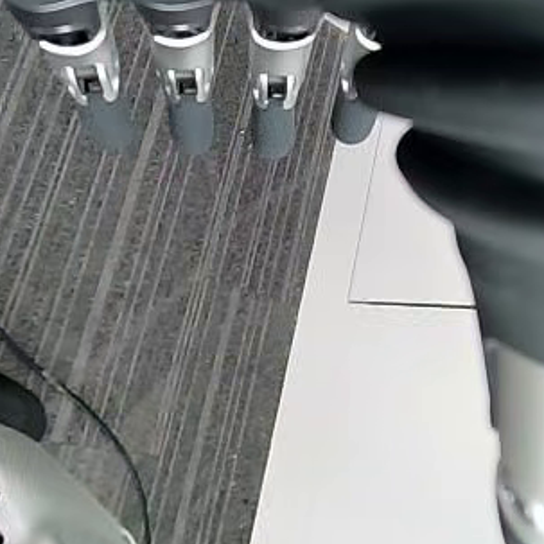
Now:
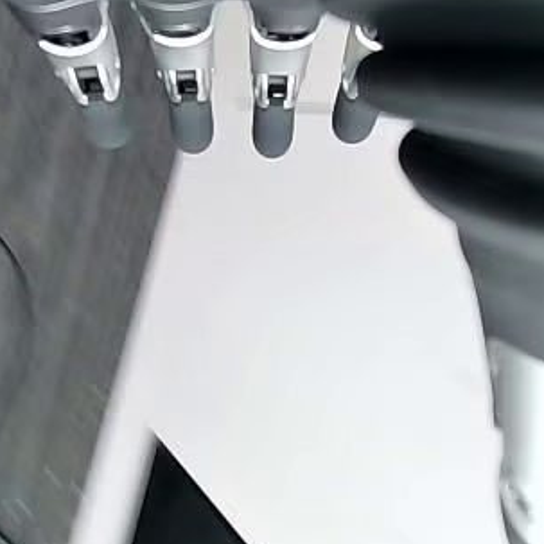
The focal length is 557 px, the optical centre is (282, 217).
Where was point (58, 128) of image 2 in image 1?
[184, 337]
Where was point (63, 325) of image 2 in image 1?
out of view
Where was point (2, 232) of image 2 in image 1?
[120, 445]
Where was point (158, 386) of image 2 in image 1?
out of view
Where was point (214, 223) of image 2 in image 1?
[325, 440]
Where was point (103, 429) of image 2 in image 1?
out of view
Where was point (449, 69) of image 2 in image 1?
on the gripper
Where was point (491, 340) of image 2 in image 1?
on the gripper
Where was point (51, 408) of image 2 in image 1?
out of view
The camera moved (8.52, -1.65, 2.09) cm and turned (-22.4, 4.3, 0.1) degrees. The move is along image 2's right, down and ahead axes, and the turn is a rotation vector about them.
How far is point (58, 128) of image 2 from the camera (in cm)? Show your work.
In image 1: (184, 337)
Lens distortion: small
With the camera's turn undone = (184, 337) rotated by (22.4, -4.3, -0.1) degrees = (141, 117)
Shift in x = 141 − 58 = 83 px
Pixels from centre = 141 − 282 = -141 px
Depth = (focal length × move right − pixels from centre × move ahead) / shift = (557 × 8.52 − (-141) × 2.09) / 83 = (4745.64 − (-294.69)) / 83 = 5040.33 / 83 = 60.7 cm
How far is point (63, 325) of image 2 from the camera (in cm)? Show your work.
In image 1: out of view, so can't triangulate
Depth by eye ≈ 67.4 cm
